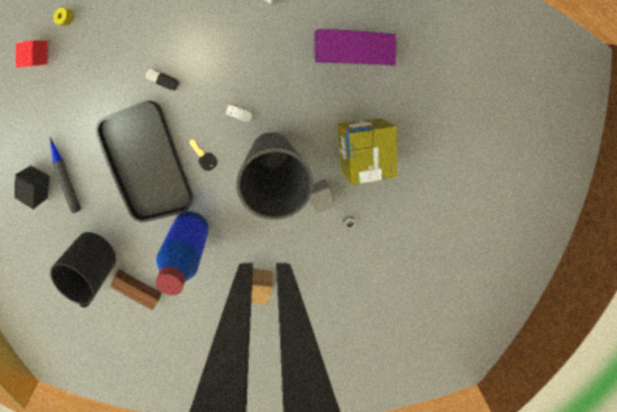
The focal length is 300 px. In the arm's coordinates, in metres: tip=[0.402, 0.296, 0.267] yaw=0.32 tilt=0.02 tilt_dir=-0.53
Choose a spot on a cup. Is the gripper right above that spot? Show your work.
Cup: pixel (274, 179)
Going straight down, the gripper lands at: (262, 147)
Error right in the picture ~ 0.014 m
Error up in the picture ~ -0.029 m
Picture right, in the arm's axes = (cos(yaw), sin(yaw)) = (cos(0.32), sin(0.32)) = (0.949, 0.315)
Picture up, in the arm's axes = (-sin(yaw), cos(yaw)) = (-0.315, 0.949)
Move = error right * picture right + error up * picture up = 0.014 * (0.949, 0.315) + (-0.029) * (-0.315, 0.949) = (0.022, -0.023) m
Goal = tip + move = (0.402, 0.296) + (0.022, -0.023) = (0.424, 0.273) m
Length of the move = sqrt(0.022**2 + (-0.023)**2) = 0.032 m
Lined up (within 0.02 m)? 0.032 >= 0.02, so no
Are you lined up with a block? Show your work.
Block: pixel (322, 197)
Going straight down, the gripper lands at: (262, 147)
Error right in the picture ~ 0.072 m
Error up in the picture ~ -0.056 m
Picture right, in the arm's axes = (cos(yaw), sin(yaw)) = (cos(0.32), sin(0.32)) = (0.949, 0.315)
Picture up, in the arm's axes = (-sin(yaw), cos(yaw)) = (-0.315, 0.949)
Move = error right * picture right + error up * picture up = 0.072 * (0.949, 0.315) + (-0.056) * (-0.315, 0.949) = (0.086, -0.030) m
Goal = tip + move = (0.402, 0.296) + (0.086, -0.030) = (0.488, 0.266) m
Length of the move = sqrt(0.086**2 + (-0.030)**2) = 0.091 m
Lined up (within 0.02 m)? 0.091 >= 0.02, so no
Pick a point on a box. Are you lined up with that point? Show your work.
Box: pixel (367, 150)
Going straight down, the gripper lands at: (262, 147)
Error right in the picture ~ 0.115 m
Error up in the picture ~ 0.010 m
Picture right, in the arm's axes = (cos(yaw), sin(yaw)) = (cos(0.32), sin(0.32)) = (0.949, 0.315)
Picture up, in the arm's axes = (-sin(yaw), cos(yaw)) = (-0.315, 0.949)
Move = error right * picture right + error up * picture up = 0.115 * (0.949, 0.315) + 0.010 * (-0.315, 0.949) = (0.106, 0.046) m
Goal = tip + move = (0.402, 0.296) + (0.106, 0.046) = (0.508, 0.342) m
Length of the move = sqrt(0.106**2 + 0.046**2) = 0.116 m
Lined up (within 0.02 m)? 0.116 >= 0.02, so no
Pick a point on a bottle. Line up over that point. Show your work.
Bottle: pixel (181, 252)
Going straight down, the gripper lands at: (262, 147)
Error right in the picture ~ -0.088 m
Error up in the picture ~ -0.092 m
Picture right, in the arm's axes = (cos(yaw), sin(yaw)) = (cos(0.32), sin(0.32)) = (0.949, 0.315)
Picture up, in the arm's axes = (-sin(yaw), cos(yaw)) = (-0.315, 0.949)
Move = error right * picture right + error up * picture up = -0.088 * (0.949, 0.315) + (-0.092) * (-0.315, 0.949) = (-0.055, -0.115) m
Goal = tip + move = (0.402, 0.296) + (-0.055, -0.115) = (0.347, 0.181) m
Length of the move = sqrt((-0.055)**2 + (-0.115)**2) = 0.127 m
Already lined up (within 0.02 m)? 0.127 >= 0.02, so no
